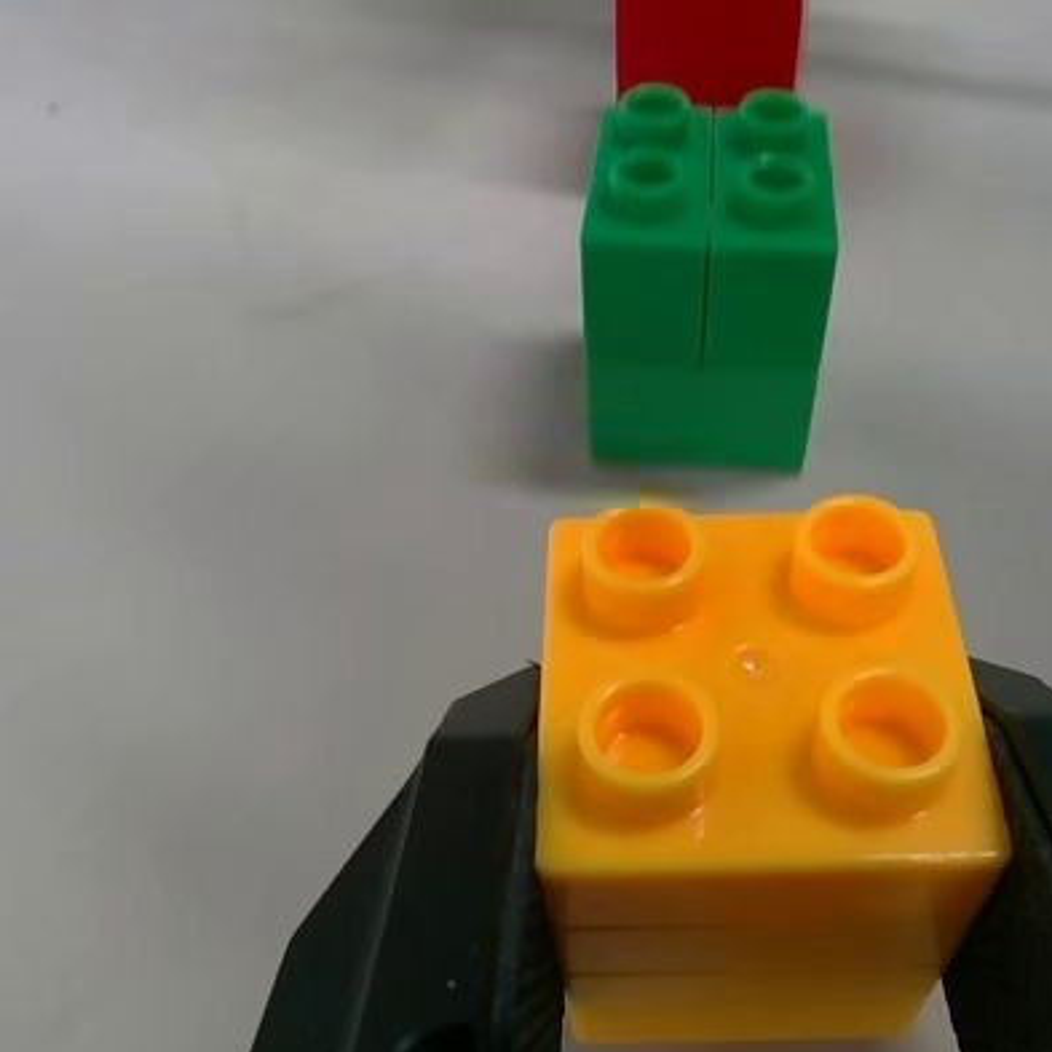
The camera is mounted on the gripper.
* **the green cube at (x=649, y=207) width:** 0.015 m
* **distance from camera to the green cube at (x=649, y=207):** 0.123 m
